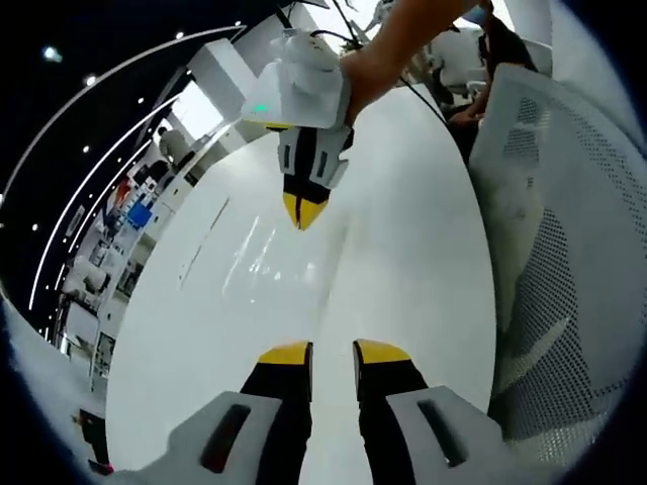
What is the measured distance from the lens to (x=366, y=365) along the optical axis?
79 millimetres

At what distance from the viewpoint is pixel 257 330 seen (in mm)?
251

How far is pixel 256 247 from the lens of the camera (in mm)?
357

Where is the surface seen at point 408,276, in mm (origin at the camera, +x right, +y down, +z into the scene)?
(81, 33, 207)

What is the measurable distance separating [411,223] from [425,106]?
381 mm

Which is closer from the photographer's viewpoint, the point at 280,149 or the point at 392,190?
the point at 280,149

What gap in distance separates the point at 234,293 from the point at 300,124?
0.901 feet

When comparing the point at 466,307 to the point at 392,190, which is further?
the point at 392,190

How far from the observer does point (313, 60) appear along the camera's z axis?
0.344 ft

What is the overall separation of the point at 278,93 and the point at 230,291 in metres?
0.301

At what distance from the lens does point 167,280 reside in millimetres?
490

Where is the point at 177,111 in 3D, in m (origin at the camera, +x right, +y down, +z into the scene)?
(-3.954, -3.434, 3.686)

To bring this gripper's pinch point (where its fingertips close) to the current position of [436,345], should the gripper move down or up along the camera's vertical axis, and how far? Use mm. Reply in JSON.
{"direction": "down", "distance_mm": 38}

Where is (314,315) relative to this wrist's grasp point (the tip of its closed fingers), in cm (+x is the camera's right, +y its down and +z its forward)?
(-1.4, 3.0, 10.6)

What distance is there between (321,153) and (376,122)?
348 millimetres

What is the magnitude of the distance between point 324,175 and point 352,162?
203 mm

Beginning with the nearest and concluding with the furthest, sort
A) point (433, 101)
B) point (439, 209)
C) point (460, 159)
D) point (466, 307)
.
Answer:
1. point (466, 307)
2. point (439, 209)
3. point (460, 159)
4. point (433, 101)

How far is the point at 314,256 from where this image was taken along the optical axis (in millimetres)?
283

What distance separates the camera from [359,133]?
0.444 metres

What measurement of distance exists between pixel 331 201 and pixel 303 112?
20.8 centimetres

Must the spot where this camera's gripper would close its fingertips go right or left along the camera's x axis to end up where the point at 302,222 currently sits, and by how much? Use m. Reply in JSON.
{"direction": "left", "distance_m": 0.029}

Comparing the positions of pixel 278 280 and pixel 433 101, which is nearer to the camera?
pixel 278 280

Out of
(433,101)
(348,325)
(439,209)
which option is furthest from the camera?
(433,101)

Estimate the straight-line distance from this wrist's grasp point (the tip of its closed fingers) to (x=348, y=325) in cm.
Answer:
9.0

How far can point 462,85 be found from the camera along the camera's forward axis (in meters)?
1.021

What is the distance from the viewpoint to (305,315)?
0.235m

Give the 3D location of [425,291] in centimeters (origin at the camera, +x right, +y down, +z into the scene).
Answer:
(9.2, 4.6, 19.0)
